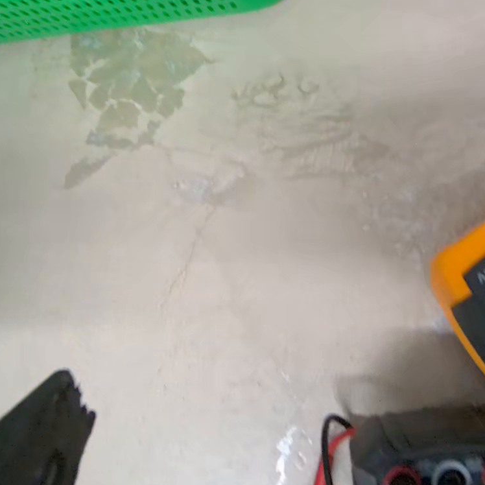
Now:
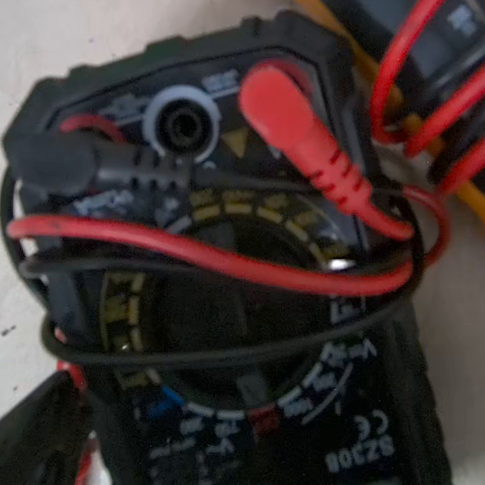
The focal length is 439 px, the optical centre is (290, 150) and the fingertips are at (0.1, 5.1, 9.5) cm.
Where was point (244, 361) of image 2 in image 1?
out of view
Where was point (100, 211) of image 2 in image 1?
out of view
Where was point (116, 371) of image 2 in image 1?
out of view
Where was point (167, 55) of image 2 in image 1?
[447, 441]
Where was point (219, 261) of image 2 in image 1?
out of view
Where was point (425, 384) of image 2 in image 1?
out of view
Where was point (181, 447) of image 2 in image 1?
out of view
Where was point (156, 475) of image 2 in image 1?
out of view
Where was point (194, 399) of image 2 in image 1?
out of view
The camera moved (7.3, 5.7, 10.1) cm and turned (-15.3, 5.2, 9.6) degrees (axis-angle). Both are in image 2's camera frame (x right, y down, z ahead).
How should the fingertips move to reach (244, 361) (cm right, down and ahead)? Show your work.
Same point in image 1: out of view, so can't triangulate
Estimated depth ≈ 8.0 cm
Right of the camera ≈ -0.8 cm
Down from the camera ≈ 3.6 cm
From the fingertips = (right, down, depth) − fingertips = (-0.8, 3.6, 8.0) − (0.1, 5.1, 9.5) = (-0.9, -1.5, -1.5) cm
Between the fingers? no
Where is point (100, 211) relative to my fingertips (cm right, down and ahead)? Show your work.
Same point in image 1: out of view, so can't triangulate
Estimated depth ≈ 7.8 cm
Right of the camera = (x − centre x) × depth / focal length = (100 − 290) × 7.8 / 439 = -3.4 cm
Down from the camera = (y − centre y) × depth / focal length = (211 − 150) × 7.8 / 439 = 1.1 cm
From the fingertips = (right, down, depth) − fingertips = (-3.4, 1.1, 7.8) − (0.1, 5.1, 9.5) = (-3.5, -4.0, -1.7) cm
Between the fingers? no
